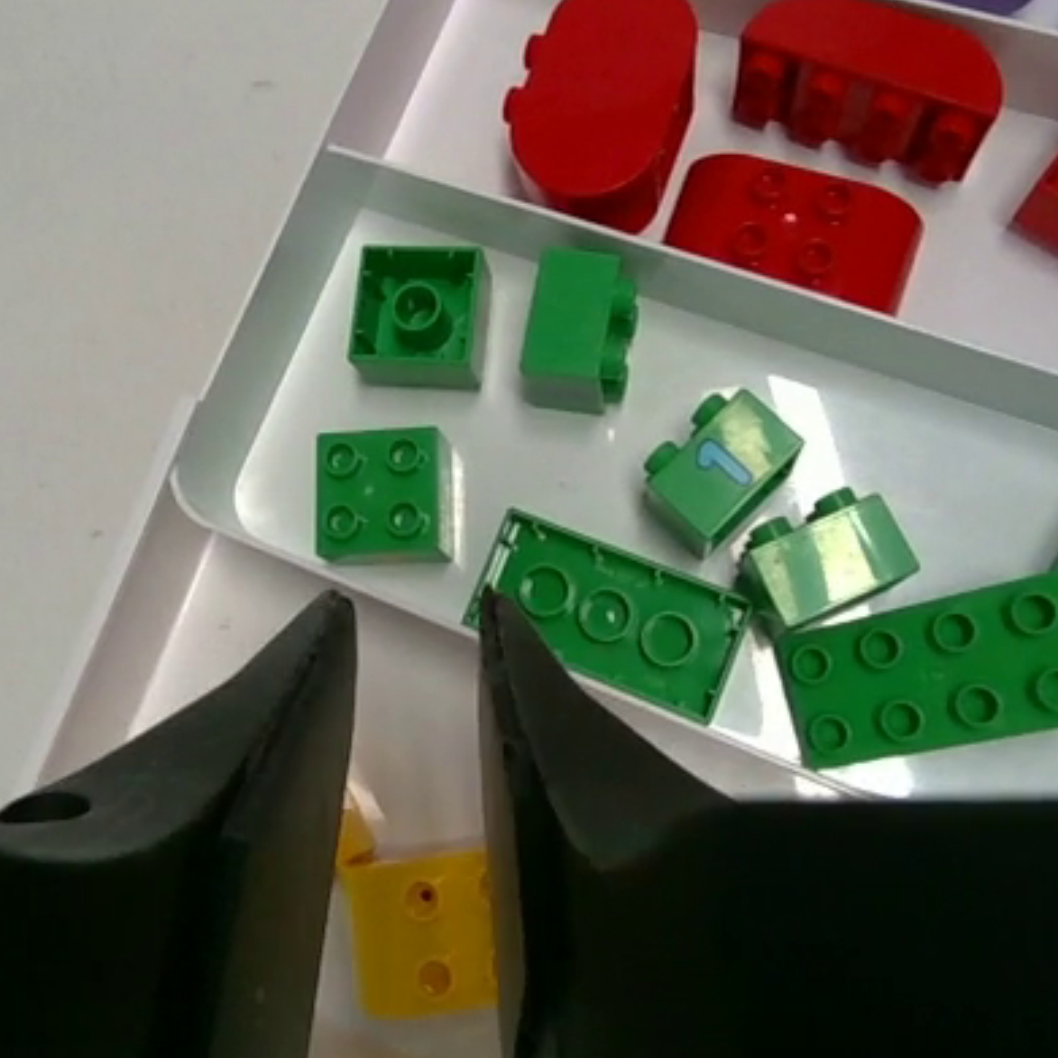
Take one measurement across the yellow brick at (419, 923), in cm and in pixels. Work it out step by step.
Physical span ≈ 3.2 cm
Opposite edges: (413, 859), (429, 1015)
Span in the image = √((429 − 413)² + (1015 − 859)²) = 157 px
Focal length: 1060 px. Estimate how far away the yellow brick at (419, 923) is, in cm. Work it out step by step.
Distance from the camera = focal length × physical span / span in the image = 1060 × 3.2 / 157 = 21.6 cm
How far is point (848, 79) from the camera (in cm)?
25.6
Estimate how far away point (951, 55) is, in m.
0.248
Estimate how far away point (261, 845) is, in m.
0.086
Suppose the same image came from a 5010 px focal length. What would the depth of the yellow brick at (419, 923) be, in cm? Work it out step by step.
Distance from the camera = focal length × physical span / span in the image = 5010 × 3.2 / 157 = 102.1 cm
